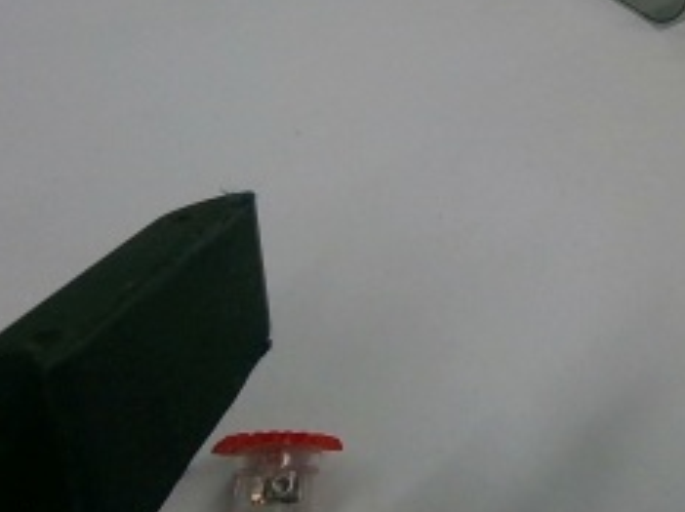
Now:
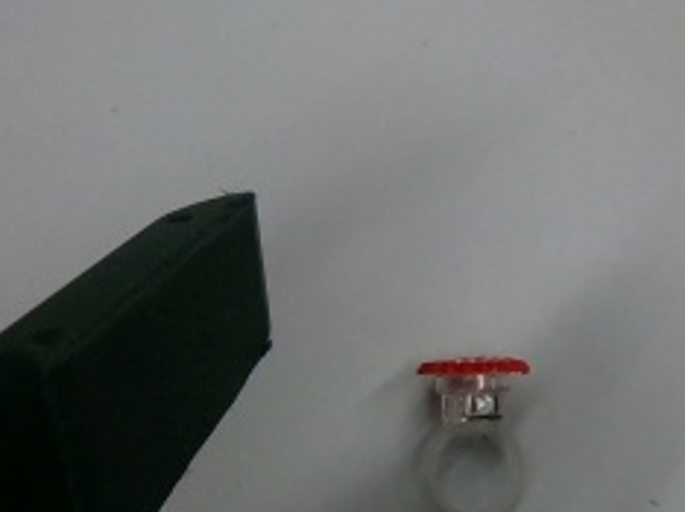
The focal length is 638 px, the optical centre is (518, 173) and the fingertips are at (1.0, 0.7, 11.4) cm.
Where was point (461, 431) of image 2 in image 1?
out of view
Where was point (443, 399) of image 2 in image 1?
[239, 482]
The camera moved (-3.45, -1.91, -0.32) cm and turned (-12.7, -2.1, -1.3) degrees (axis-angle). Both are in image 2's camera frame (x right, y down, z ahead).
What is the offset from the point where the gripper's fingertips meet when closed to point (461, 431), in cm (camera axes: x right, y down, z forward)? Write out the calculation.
In image 1: out of view, so can't triangulate
Estimated depth: about 13.8 cm
Right of the camera = (x - centre x) * depth / focal length = (461 - 518) * 13.8 / 638 = -1.2 cm
Down from the camera = (y - centre y) * depth / focal length = (431 - 173) * 13.8 / 638 = 5.6 cm
From the fingertips = (right, down, depth) - fingertips = (-1.2, 5.6, 13.8) - (1.0, 0.7, 11.4) = (-2.2, 4.9, 2.4) cm
Between the fingers? no
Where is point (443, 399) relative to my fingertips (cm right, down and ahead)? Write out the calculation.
In image 1: (239, 482)
Lens distortion: small
Without the rotation = (239, 482) rotated by (12.7, 2.1, 1.3) degrees = (281, 313)
Disparity in x = 281 - 443 = -162 px
Pixels from centre = 281 - 518 = -237 px
Depth = (focal length * move right - pixels from centre * move ahead) / disparity = (638 * (-3.45) - (-237) * (-0.32)) / (-162) = (-2201.1 - 75.84) / (-162) = -2276.94 / (-162) = 14.1 cm
Right of the camera = (x - centre x) * depth / focal length = (443 - 518) * 14.1 / 638 = -1.7 cm
Down from the camera = (y - centre y) * depth / focal length = (399 - 173) * 14.1 / 638 = 5.0 cm
From the fingertips = (right, down, depth) - fingertips = (-1.7, 5.0, 14.1) - (1.0, 0.7, 11.4) = (-2.7, 4.3, 2.7) cm
Between the fingers? no
